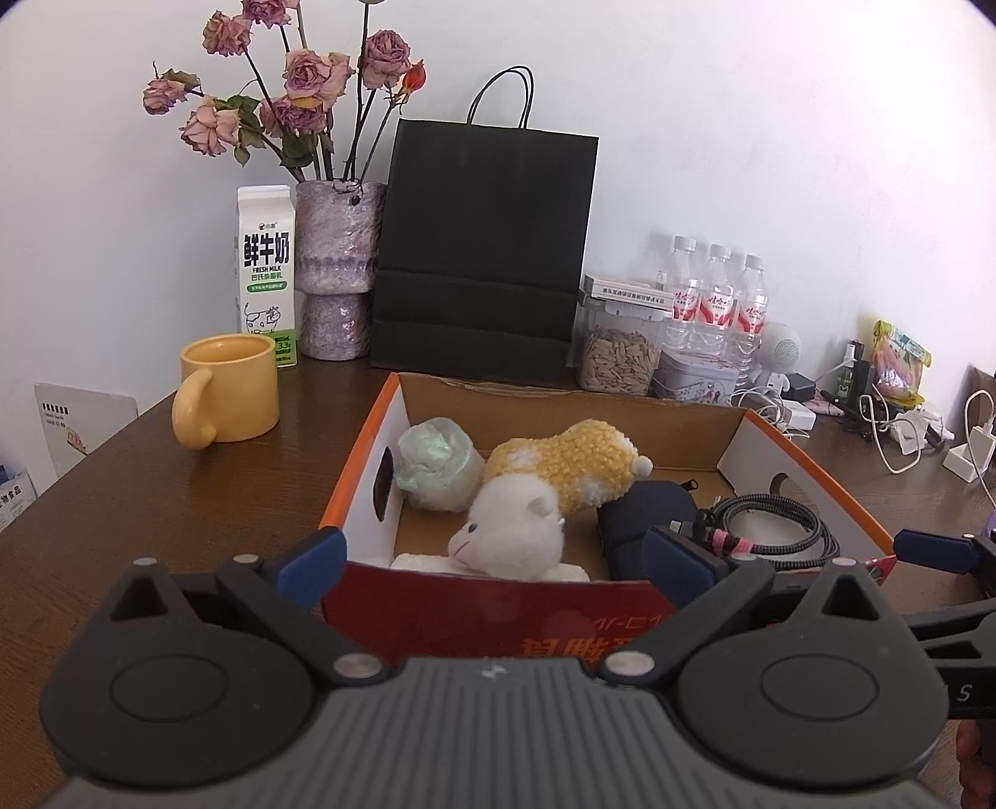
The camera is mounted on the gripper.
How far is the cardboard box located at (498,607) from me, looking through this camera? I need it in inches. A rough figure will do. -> 7 inches
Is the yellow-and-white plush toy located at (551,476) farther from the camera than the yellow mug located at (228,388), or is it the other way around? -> The yellow mug
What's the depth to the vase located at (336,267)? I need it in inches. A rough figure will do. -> 21 inches
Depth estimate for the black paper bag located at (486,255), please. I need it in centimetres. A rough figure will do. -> 54 centimetres
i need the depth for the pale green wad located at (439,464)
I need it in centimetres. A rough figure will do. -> 29 centimetres
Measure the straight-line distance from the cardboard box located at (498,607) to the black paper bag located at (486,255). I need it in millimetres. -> 459 millimetres
